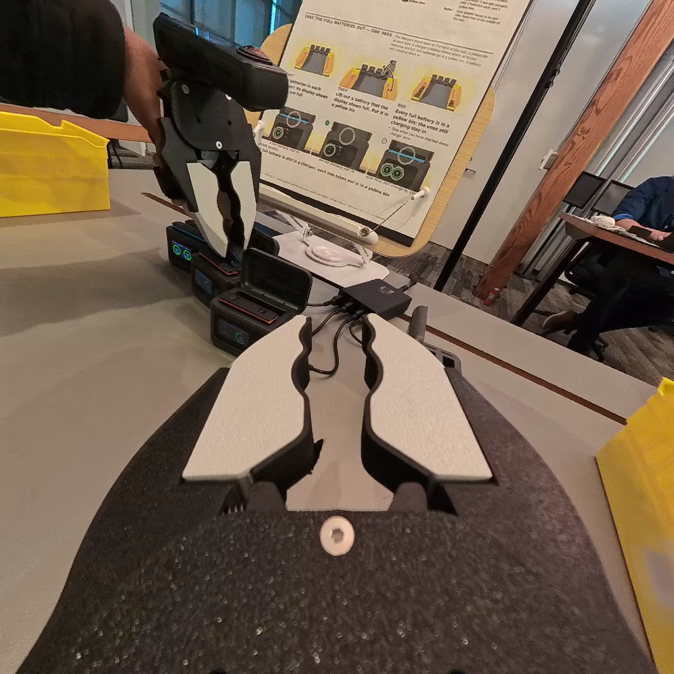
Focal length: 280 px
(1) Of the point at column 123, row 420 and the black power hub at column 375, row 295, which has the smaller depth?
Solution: The point at column 123, row 420.
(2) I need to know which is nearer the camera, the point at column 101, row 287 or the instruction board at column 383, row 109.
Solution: The point at column 101, row 287.
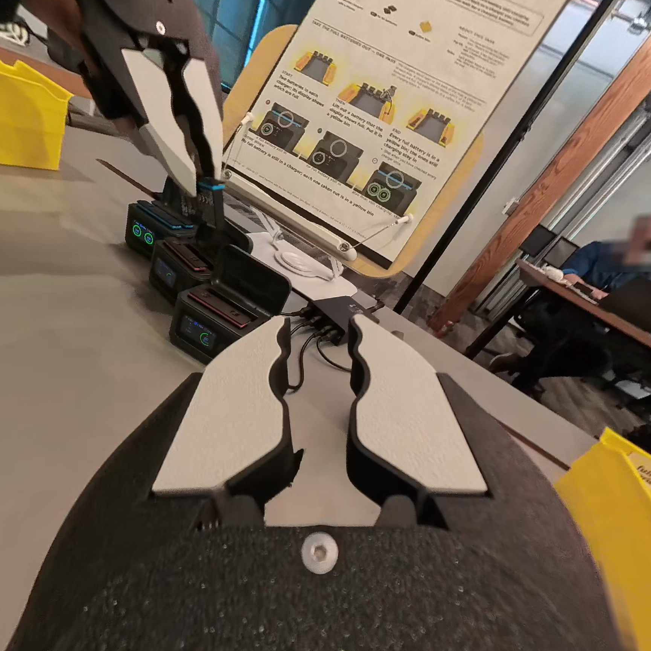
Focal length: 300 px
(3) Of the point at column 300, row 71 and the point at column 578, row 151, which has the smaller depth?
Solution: The point at column 300, row 71.
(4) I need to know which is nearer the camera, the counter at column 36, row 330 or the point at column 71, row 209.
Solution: The counter at column 36, row 330.
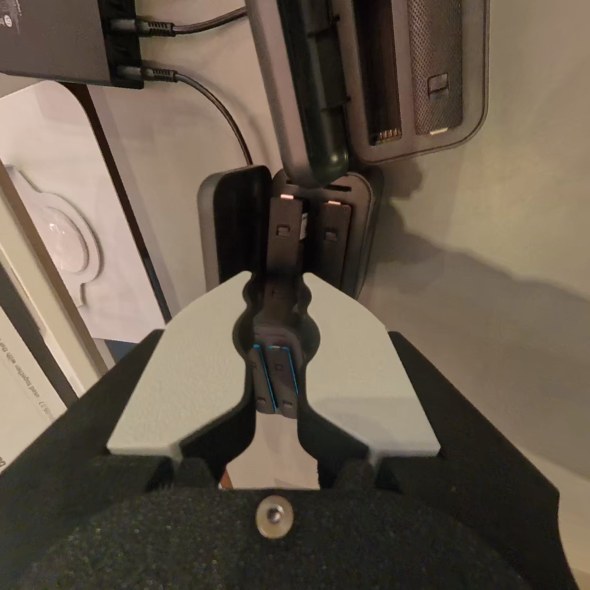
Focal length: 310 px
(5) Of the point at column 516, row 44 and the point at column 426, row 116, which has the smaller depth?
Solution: The point at column 426, row 116.
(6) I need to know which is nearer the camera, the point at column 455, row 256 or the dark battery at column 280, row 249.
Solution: The dark battery at column 280, row 249.
